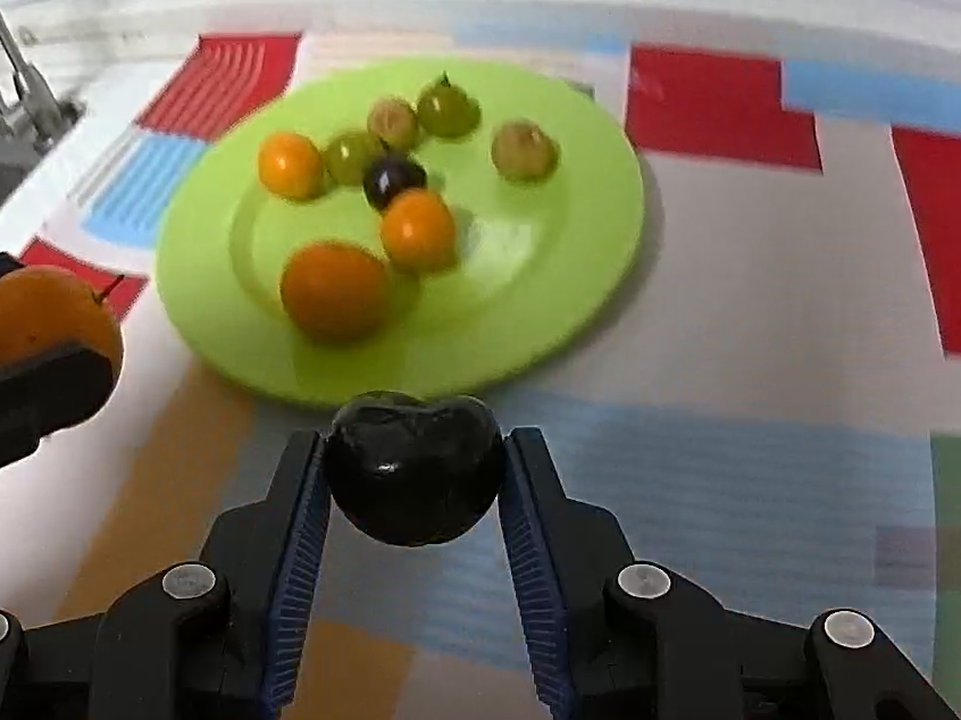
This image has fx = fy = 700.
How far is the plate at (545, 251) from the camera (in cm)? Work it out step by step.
True size ≈ 21.3 cm
Edges: (157, 250), (644, 209)
Size in the image = √((644 - 157)² + (250 - 209)²) = 489 px
Depth = focal length × true size / size in the image = 700 × 21.3 / 489 = 30.5 cm
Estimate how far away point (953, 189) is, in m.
0.273
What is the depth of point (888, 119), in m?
0.309
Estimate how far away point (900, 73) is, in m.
0.310
